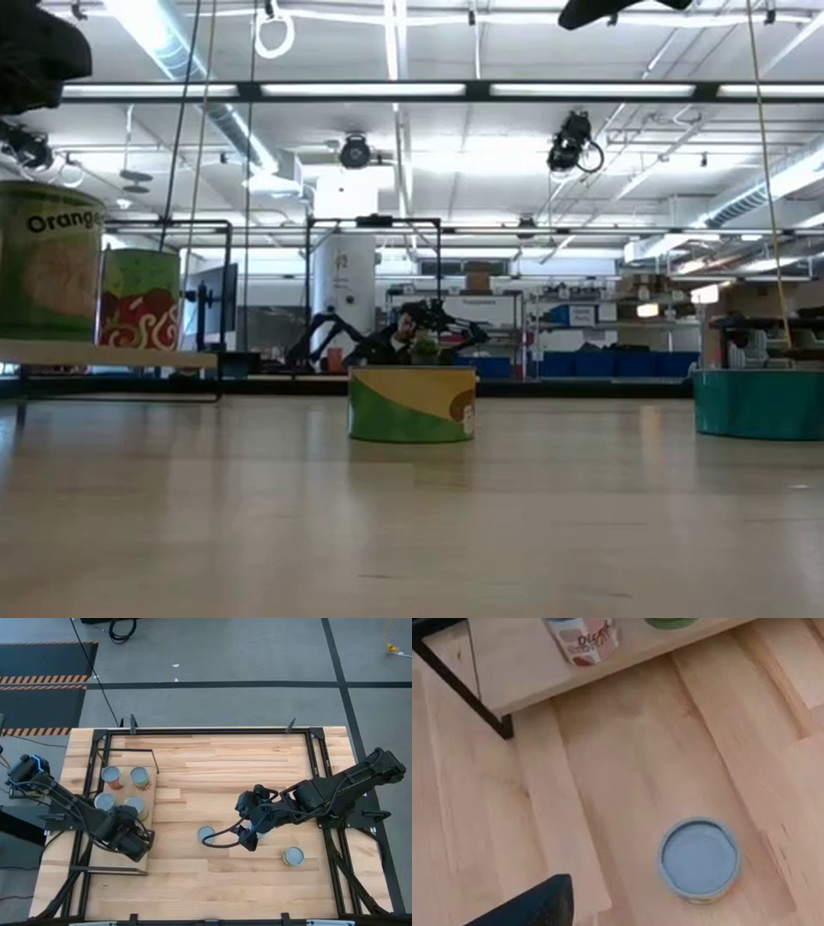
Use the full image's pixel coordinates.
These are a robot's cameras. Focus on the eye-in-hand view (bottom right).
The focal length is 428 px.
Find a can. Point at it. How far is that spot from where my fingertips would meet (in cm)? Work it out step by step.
Where the fingertips would meet: at (710, 890), depth ≈ 10.9 cm
Can: at (701, 859), depth ≈ 33.5 cm
Ahead = object depth − fingertip depth = 33.5 − 10.9 = 22.6 cm
Right of the fingertips ≈ 1.4 cm
Down from the fingertips ≈ 1.4 cm
Straight-line distance = √(ahead² + right² + down²) = √(22.6² + 1.4² + 1.4²) = 22.7 cm
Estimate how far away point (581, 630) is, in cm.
36.1
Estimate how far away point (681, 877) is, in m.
0.33
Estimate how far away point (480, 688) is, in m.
0.41
